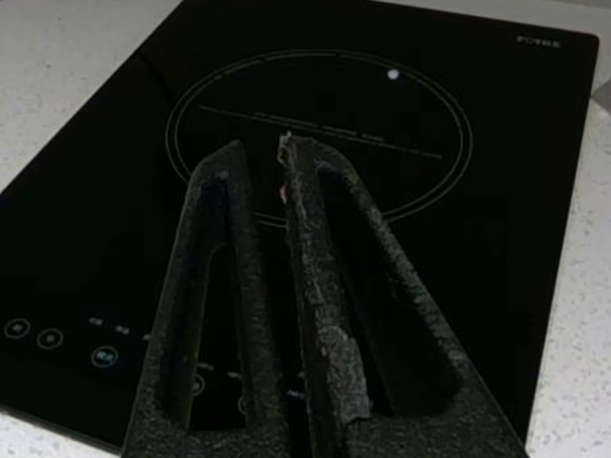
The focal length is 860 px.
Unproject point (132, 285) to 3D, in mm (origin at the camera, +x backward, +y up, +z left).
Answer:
(-439, -30, 91)

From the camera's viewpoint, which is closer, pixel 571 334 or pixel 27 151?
pixel 571 334

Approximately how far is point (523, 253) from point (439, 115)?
0.127 m

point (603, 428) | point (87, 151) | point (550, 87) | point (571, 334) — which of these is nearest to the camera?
point (603, 428)

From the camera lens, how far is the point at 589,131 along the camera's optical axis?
1.806 feet

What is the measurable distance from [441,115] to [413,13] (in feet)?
0.429

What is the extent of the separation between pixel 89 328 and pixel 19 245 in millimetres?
78

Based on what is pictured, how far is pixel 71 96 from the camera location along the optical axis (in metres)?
0.575

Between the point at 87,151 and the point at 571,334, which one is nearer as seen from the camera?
the point at 571,334

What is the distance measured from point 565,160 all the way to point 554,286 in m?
0.105

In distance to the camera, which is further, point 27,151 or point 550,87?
point 550,87

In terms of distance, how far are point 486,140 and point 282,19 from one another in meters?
0.197

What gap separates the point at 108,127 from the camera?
0.543 metres

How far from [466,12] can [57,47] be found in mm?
307

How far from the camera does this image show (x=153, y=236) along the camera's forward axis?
18.34 inches

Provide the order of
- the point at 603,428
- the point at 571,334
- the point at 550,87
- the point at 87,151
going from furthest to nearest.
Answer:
the point at 550,87, the point at 87,151, the point at 571,334, the point at 603,428

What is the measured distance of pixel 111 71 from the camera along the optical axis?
597 mm

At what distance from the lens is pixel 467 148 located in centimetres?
52.9

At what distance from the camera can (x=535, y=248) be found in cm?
46.8

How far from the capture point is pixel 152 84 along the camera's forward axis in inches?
22.87

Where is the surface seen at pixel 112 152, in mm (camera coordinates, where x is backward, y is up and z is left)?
(-523, 47, 122)

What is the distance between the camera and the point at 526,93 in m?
0.573

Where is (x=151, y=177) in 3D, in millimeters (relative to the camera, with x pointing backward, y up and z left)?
(-505, 30, 94)
